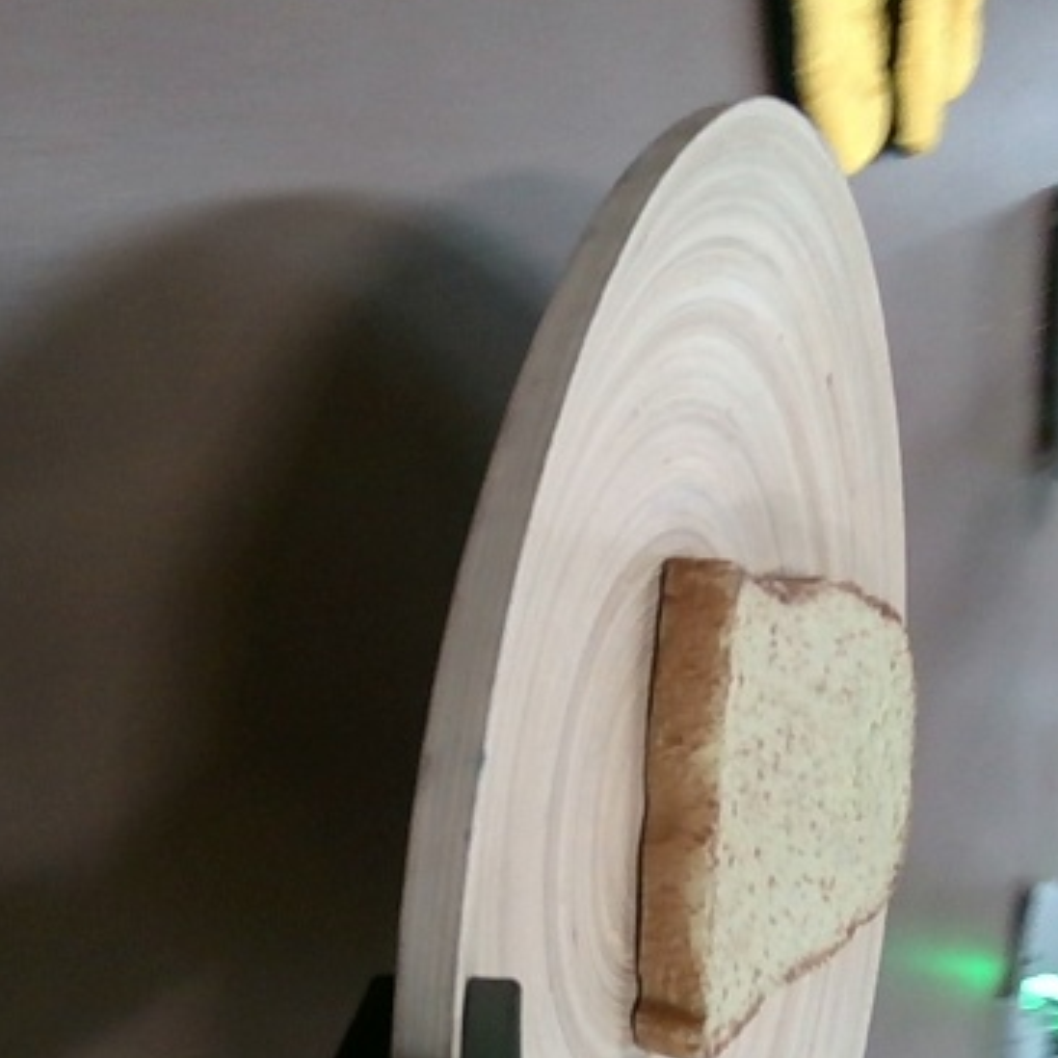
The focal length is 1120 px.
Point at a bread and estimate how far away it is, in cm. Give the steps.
Position in the image: (781, 677)
Edges: (763, 999), (789, 578)
Span in the image = √((789 - 763)² + (999 - 578)²) = 422 px
Real span ≈ 10.3 cm
Distance = focal length × real span / span in the image = 1120 × 10.3 / 422 = 27.3 cm
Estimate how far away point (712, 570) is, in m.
0.241
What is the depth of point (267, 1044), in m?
0.225
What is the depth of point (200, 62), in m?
0.191
